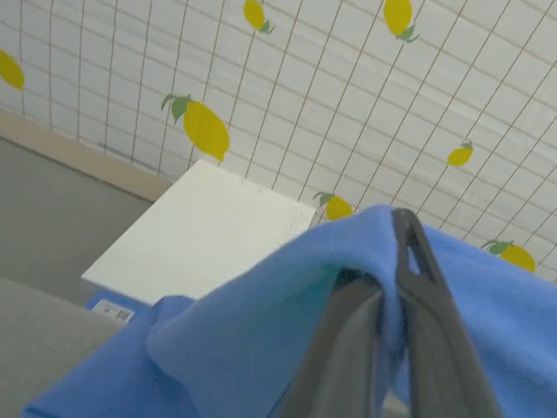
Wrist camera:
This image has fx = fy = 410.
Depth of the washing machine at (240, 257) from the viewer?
I don't see the washing machine anywhere in the frame.
At what distance from the camera does the lemon-print wall at (308, 72) appear?
61.0 centimeters
is there a white box here
Reply YES or NO.
YES
